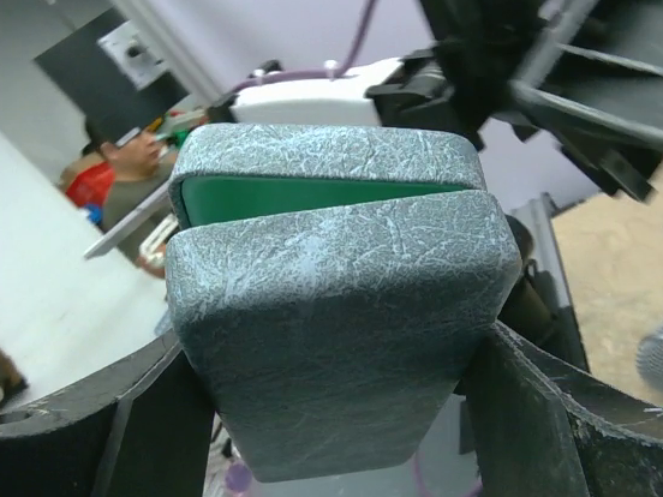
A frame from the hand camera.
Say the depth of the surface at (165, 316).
289.4 cm or so.
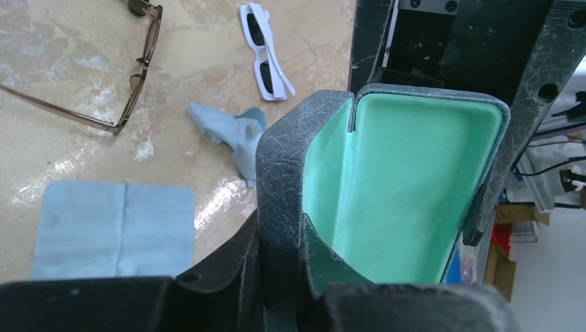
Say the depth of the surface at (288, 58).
48.1 cm or so.
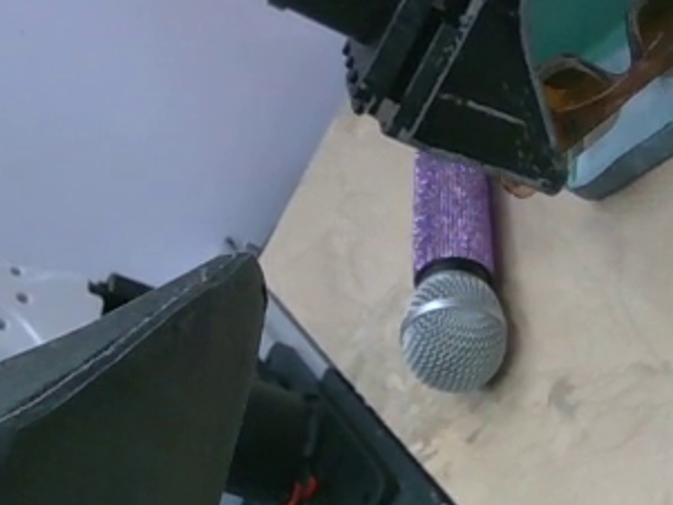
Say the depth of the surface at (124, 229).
81.4 cm or so.
